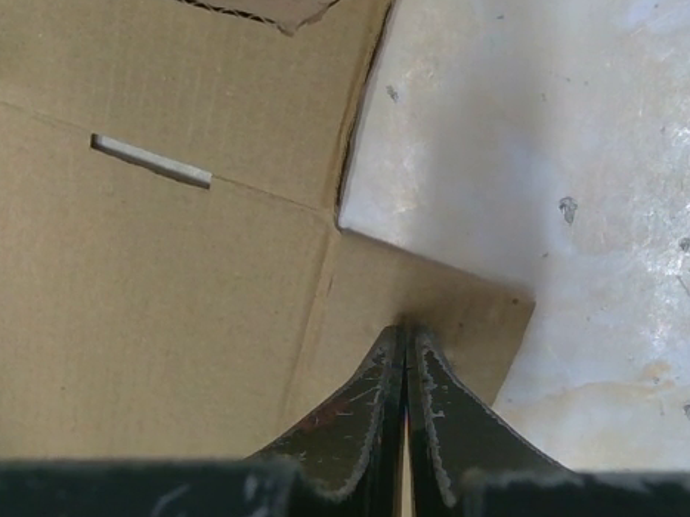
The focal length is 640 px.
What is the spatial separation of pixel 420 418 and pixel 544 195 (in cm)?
6.3

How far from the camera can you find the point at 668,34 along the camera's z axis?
0.373 feet

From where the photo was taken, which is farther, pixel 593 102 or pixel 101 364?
pixel 101 364

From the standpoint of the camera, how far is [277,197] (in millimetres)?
147

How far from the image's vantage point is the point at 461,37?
0.410ft

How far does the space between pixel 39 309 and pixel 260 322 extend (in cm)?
6.2

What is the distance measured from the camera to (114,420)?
0.186 m

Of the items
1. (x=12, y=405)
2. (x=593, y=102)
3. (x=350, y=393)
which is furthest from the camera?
(x=12, y=405)

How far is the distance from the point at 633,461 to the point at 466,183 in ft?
0.263

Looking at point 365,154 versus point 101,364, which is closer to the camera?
point 365,154

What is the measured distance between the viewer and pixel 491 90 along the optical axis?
5.00 inches

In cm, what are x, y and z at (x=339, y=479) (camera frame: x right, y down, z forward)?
(0.0, 2.3, 6.7)

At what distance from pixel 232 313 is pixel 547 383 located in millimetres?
78

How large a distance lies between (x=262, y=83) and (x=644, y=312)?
97mm

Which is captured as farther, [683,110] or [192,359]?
[192,359]

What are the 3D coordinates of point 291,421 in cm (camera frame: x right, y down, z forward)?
(-1.3, 4.3, 17.1)

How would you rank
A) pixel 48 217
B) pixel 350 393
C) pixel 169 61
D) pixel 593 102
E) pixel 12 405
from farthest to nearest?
pixel 12 405 > pixel 48 217 > pixel 169 61 > pixel 593 102 > pixel 350 393

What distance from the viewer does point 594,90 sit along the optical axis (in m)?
0.121

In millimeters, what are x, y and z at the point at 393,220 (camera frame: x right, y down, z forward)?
(11, -9, 143)

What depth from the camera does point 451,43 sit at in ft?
0.413

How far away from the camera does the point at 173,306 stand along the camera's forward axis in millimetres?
167

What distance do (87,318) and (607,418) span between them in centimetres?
13.4

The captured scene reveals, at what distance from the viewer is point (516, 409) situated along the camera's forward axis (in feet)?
0.500
